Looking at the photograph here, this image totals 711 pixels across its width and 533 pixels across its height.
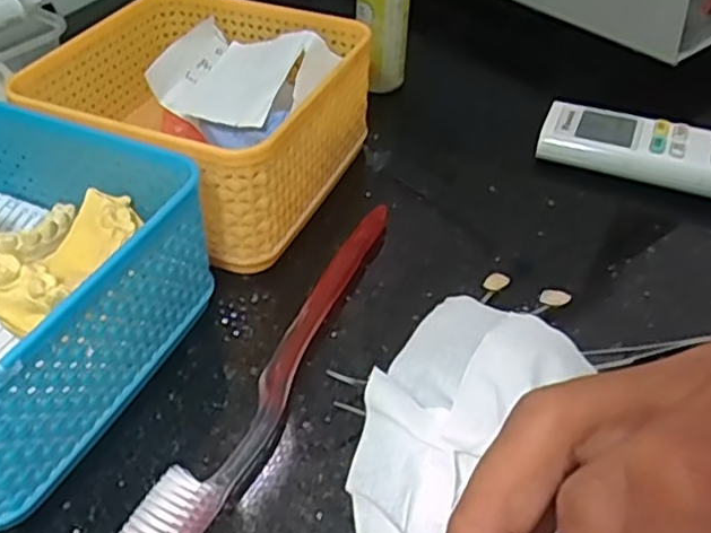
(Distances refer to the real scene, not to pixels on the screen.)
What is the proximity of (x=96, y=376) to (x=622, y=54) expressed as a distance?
1.277 feet

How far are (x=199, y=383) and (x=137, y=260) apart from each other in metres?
0.057

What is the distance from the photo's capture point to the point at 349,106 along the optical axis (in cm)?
34.8

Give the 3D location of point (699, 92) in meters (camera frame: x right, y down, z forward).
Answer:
(0.241, -0.123, 0.523)

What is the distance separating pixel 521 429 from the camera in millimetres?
153

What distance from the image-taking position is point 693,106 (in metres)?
0.537

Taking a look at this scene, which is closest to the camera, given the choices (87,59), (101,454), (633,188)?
(101,454)

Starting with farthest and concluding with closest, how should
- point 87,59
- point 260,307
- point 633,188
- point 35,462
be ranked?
point 633,188 → point 87,59 → point 260,307 → point 35,462

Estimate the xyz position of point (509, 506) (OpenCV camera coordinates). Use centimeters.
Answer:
(3.0, 4.6, 14.7)

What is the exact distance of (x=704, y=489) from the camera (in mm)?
114

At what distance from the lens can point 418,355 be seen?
0.259 meters

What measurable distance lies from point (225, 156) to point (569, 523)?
183 mm

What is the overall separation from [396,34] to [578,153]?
0.432ft

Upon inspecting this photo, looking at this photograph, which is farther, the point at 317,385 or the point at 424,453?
the point at 317,385

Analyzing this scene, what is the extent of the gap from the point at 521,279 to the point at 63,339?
186 mm

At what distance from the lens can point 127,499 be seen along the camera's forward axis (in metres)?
0.239

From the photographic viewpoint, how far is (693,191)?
1.293 ft

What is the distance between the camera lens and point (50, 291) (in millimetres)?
249

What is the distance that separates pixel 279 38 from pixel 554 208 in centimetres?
15.9

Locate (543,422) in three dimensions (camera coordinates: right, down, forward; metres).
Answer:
(0.037, 0.031, 0.151)

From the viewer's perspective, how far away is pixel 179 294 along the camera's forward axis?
27.3 cm

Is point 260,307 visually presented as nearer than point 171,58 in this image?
Yes

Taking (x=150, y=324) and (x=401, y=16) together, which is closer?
(x=150, y=324)
